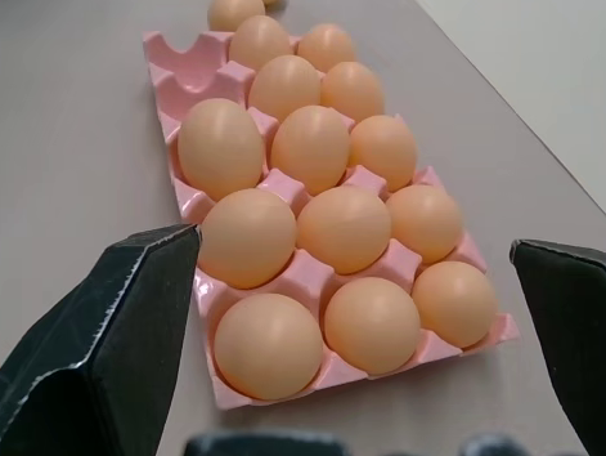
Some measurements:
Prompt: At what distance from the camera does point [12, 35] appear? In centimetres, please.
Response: It's 31.1 centimetres away.

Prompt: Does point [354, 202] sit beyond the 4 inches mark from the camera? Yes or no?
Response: yes

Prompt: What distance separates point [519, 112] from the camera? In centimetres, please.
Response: Estimated at 39.2 centimetres.

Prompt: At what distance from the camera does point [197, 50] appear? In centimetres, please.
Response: That's 31.1 centimetres.

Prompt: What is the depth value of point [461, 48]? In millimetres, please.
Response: Close to 441 millimetres.

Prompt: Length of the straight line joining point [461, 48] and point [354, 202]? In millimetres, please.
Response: Straight line: 290 millimetres.

